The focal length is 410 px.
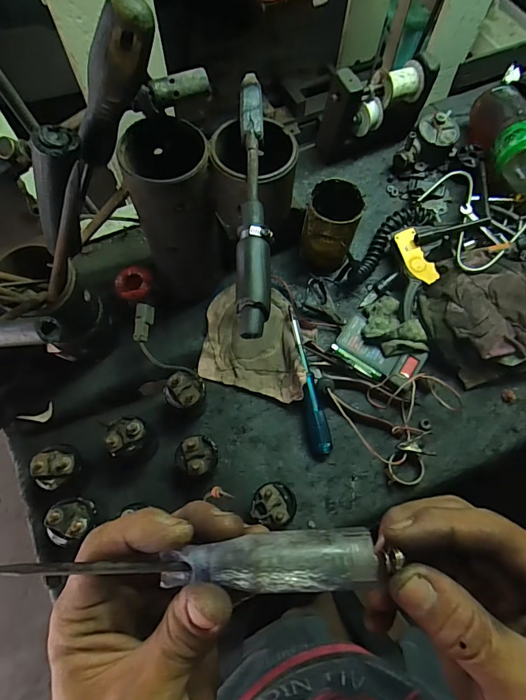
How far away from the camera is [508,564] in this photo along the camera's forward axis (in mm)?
175

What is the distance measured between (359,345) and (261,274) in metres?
0.271

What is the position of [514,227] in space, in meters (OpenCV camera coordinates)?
(0.383, -0.187, 0.617)

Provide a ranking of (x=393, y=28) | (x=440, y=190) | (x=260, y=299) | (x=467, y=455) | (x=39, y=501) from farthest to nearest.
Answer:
(x=393, y=28), (x=440, y=190), (x=467, y=455), (x=39, y=501), (x=260, y=299)

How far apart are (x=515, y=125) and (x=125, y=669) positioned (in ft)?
2.617

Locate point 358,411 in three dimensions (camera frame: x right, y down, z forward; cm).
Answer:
(12.8, 8.2, 54.3)

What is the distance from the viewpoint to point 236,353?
22.28 inches

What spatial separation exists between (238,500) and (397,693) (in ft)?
0.806

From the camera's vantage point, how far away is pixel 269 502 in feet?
1.441

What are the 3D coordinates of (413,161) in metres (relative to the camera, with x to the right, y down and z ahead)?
(0.252, -0.315, 0.679)

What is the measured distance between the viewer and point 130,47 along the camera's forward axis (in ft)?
0.749

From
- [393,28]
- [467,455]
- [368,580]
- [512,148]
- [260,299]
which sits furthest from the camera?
[393,28]

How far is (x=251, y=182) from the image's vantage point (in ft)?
1.240

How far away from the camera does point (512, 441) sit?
0.544 m

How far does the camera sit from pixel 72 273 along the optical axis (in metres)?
0.408

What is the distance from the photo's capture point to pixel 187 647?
0.164 m

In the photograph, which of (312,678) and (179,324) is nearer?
(312,678)

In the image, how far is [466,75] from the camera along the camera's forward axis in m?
0.780

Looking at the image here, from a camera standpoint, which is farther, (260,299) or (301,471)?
(301,471)

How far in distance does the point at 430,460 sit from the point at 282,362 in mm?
232

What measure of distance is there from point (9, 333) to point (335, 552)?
0.781 ft

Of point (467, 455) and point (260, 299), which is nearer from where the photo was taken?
point (260, 299)

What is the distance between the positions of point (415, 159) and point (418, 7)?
50.87 inches
